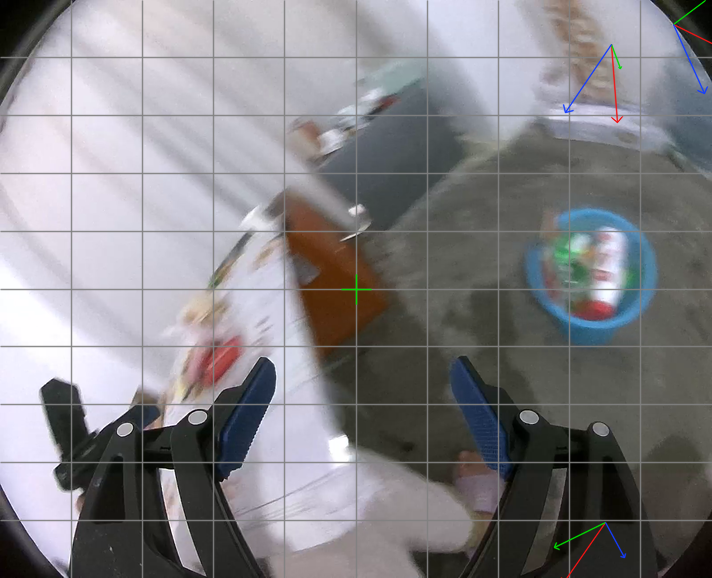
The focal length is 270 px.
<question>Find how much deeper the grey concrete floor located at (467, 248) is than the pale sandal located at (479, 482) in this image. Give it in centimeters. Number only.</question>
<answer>42.3</answer>
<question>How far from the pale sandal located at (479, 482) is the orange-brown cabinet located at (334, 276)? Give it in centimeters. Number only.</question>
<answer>67.1</answer>
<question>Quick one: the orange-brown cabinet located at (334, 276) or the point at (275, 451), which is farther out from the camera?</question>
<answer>orange-brown cabinet located at (334, 276)</answer>
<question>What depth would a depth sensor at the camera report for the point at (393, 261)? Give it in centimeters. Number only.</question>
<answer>104.8</answer>
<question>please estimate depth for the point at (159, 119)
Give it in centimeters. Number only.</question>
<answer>70.4</answer>
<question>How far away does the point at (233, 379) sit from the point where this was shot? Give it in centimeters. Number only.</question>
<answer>34.6</answer>
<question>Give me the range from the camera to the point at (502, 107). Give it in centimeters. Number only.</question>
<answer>86.2</answer>
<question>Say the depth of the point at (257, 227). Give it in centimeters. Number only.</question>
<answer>77.5</answer>
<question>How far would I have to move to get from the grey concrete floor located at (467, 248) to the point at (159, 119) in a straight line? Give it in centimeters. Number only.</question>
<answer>126.8</answer>
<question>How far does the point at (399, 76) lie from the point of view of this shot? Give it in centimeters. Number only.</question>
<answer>82.9</answer>
